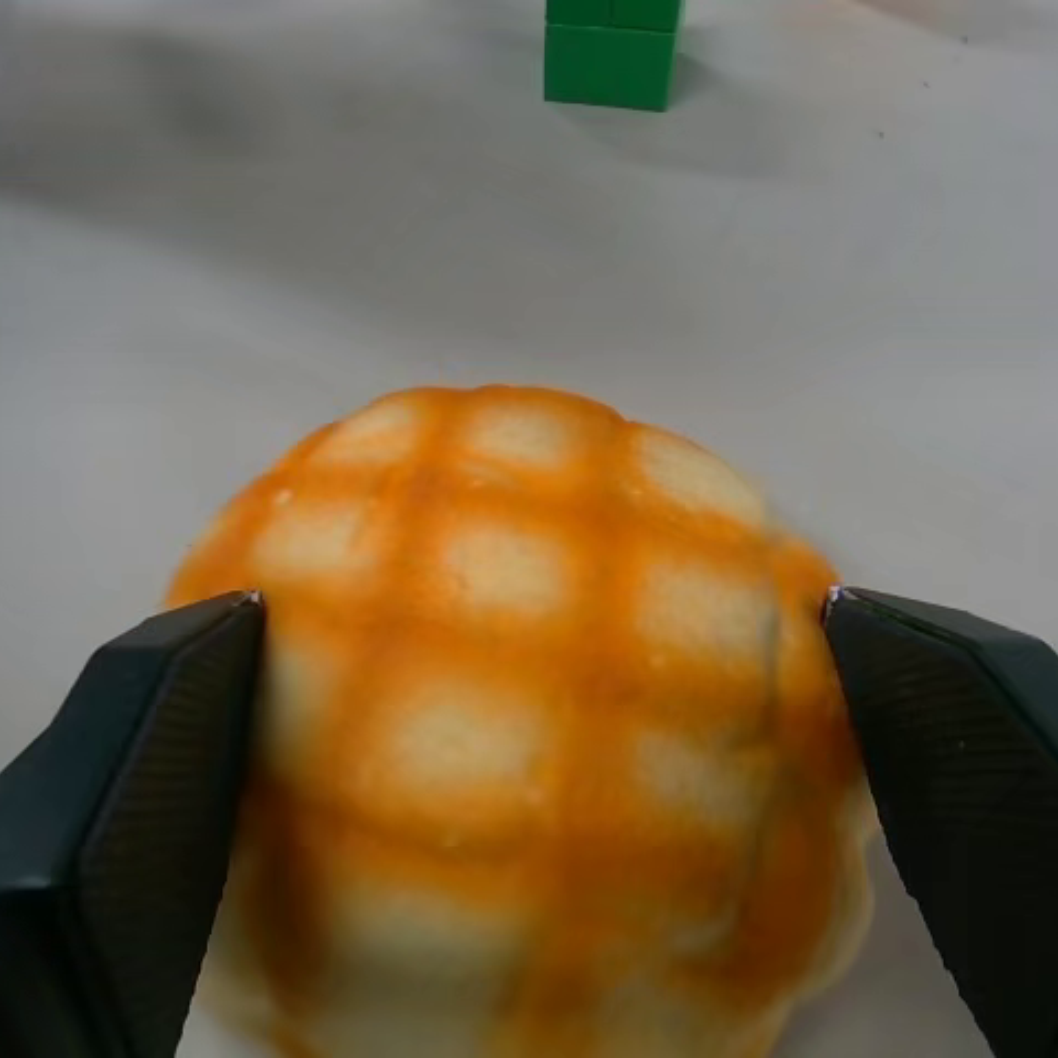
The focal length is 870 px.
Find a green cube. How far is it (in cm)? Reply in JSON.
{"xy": [613, 51], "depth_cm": 21.6}
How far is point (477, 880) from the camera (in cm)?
7.3
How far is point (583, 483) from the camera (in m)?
0.091
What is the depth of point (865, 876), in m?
0.090
